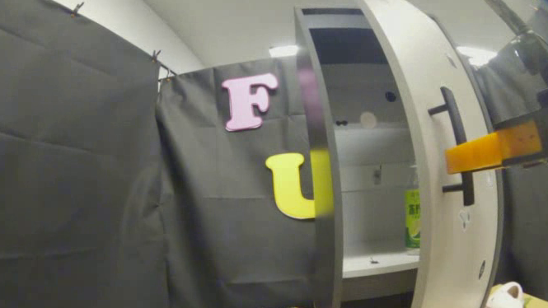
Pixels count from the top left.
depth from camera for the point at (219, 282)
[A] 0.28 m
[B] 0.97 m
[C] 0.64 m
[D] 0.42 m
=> B
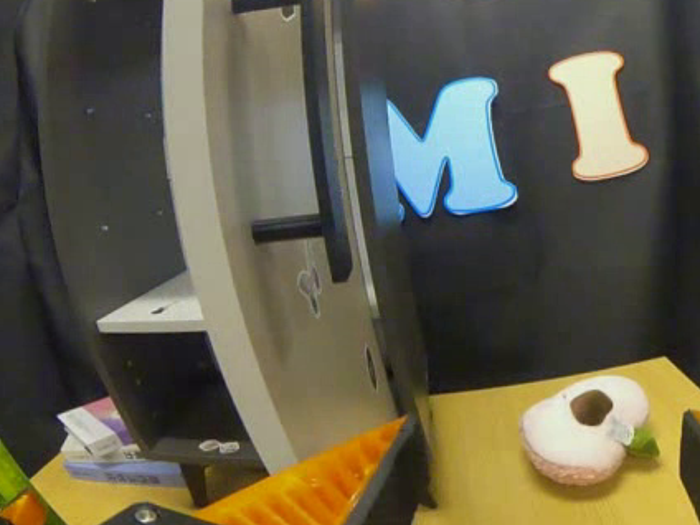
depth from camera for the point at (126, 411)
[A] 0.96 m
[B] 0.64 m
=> B
